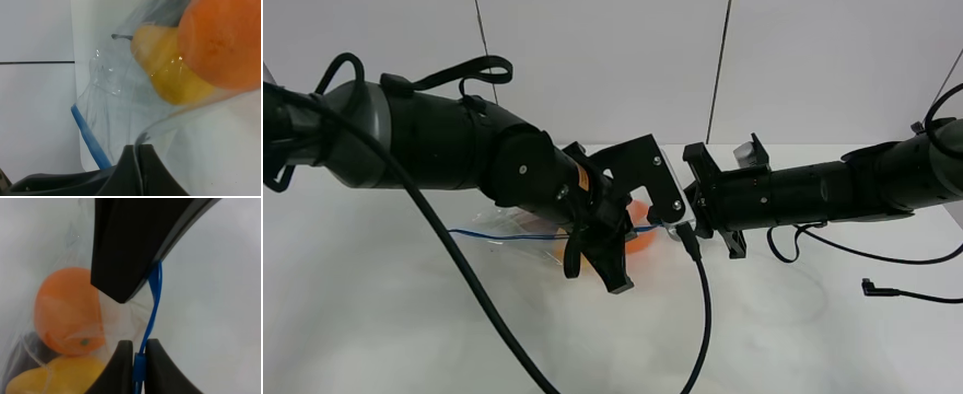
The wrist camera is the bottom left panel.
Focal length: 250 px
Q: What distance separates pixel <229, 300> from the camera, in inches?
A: 8.7 in.
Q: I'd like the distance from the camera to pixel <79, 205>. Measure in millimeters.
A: 298 mm.
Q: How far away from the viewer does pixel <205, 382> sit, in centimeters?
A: 21.6 cm.
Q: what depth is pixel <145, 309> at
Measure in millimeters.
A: 246 mm.
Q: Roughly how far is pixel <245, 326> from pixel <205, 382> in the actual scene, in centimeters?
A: 5.8 cm.
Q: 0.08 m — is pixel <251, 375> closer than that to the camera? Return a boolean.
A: False
